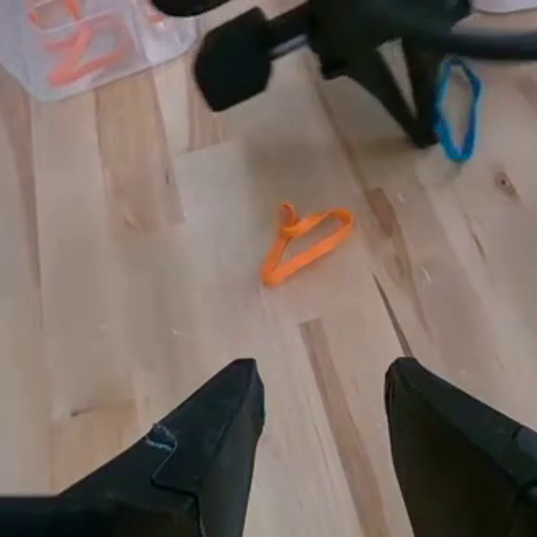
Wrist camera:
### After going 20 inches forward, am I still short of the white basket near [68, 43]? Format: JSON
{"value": false}

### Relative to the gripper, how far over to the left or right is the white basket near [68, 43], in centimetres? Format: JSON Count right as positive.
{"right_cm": -14}

